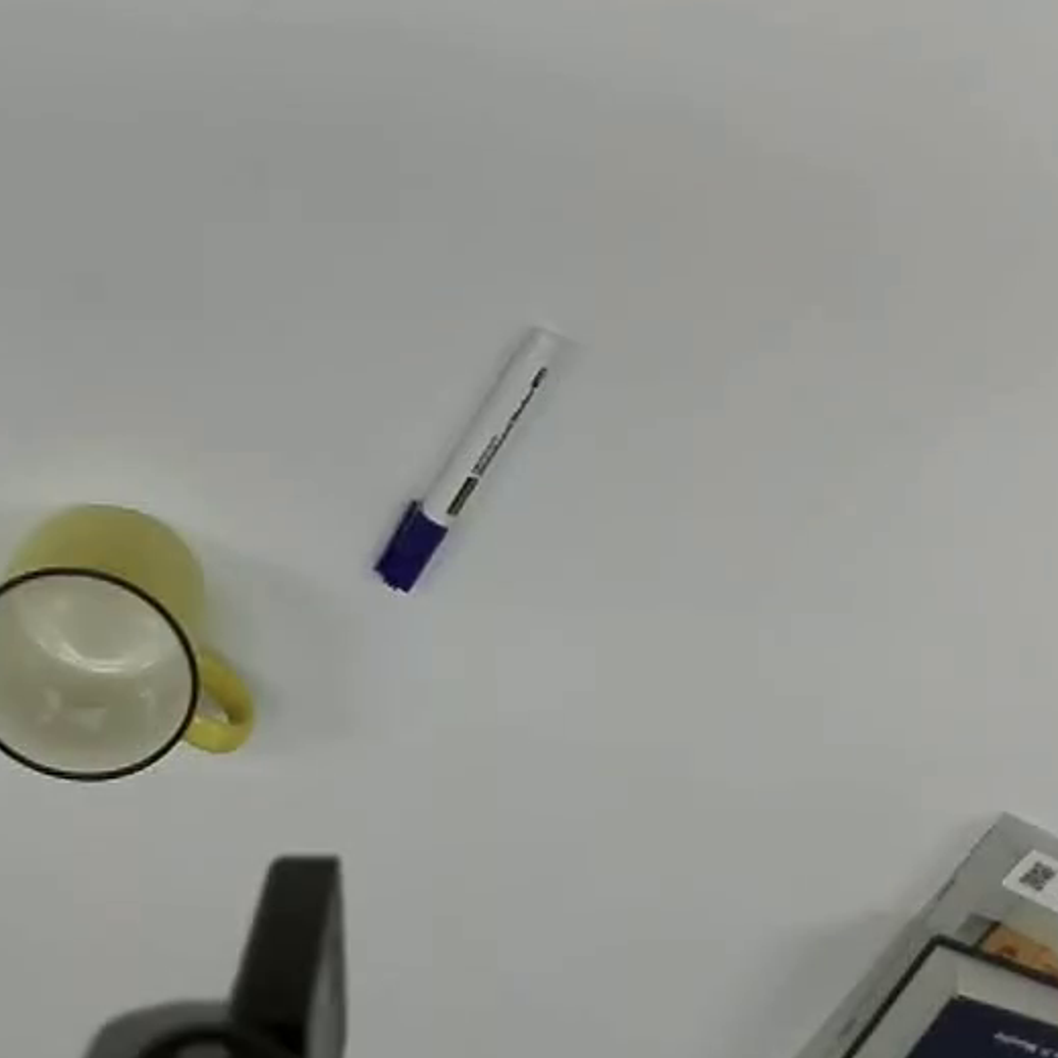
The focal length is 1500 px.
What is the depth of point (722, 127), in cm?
59.7
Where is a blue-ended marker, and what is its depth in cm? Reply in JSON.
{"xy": [433, 516], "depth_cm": 65.9}
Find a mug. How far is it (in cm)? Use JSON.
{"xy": [88, 663], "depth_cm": 67.9}
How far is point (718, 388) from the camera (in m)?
0.65
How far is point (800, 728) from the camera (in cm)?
74.4
